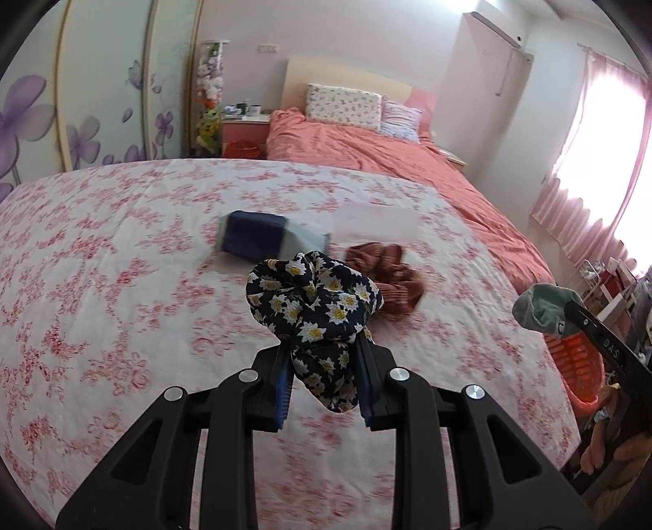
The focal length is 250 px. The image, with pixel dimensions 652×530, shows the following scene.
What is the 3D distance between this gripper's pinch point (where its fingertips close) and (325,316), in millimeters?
37

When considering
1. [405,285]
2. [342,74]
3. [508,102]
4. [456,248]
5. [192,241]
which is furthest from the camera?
[508,102]

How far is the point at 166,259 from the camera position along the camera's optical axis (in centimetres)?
22.2

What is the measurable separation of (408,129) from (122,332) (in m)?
2.503

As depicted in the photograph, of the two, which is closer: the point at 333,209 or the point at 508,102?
the point at 333,209

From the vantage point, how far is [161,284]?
19.9 cm

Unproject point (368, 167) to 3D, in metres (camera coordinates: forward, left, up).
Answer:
(1.273, -0.236, 0.527)

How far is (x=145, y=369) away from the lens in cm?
14.1

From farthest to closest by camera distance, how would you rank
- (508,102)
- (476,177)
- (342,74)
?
(476,177)
(508,102)
(342,74)

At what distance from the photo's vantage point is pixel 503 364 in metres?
0.207

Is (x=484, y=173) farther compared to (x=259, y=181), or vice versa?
(x=484, y=173)

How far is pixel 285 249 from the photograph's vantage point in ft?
0.784

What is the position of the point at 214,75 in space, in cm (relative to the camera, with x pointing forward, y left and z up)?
(151.5, 93.3, 160.5)

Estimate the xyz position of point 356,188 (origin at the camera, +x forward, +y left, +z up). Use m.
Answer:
(0.419, -0.054, 0.133)

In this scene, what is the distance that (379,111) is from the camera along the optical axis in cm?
192.1

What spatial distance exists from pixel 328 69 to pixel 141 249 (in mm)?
2312

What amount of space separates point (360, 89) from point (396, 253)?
2.305 meters

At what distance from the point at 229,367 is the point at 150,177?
0.361 metres

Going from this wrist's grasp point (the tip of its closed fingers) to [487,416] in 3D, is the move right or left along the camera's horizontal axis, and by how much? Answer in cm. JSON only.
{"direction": "right", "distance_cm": 4.5}

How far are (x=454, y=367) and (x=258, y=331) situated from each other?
0.179 meters

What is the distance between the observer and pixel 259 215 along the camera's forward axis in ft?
0.791

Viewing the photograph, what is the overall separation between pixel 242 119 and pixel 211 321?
80.47 inches

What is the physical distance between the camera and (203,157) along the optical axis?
2005 millimetres

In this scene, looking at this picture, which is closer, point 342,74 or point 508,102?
point 342,74

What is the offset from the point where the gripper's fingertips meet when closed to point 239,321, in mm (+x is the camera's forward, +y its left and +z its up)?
(63, 69, -11)

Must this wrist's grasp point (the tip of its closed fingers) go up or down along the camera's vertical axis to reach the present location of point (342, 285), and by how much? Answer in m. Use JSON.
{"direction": "up", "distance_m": 0.026}

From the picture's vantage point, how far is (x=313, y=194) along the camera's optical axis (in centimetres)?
37.1
